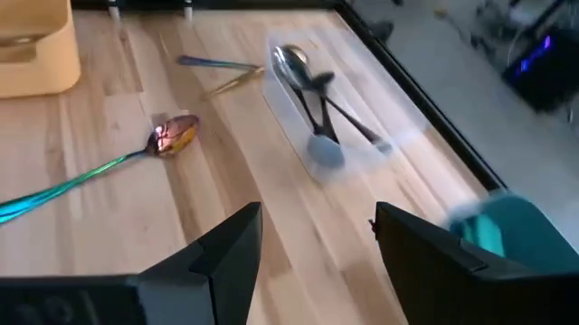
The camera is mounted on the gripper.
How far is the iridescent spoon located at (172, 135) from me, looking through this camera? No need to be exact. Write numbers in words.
Three hundred eighteen millimetres.
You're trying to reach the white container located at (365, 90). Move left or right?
Right.
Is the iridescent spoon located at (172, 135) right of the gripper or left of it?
Left.
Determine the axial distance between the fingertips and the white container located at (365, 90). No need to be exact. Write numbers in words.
Three hundred ninety-nine millimetres.
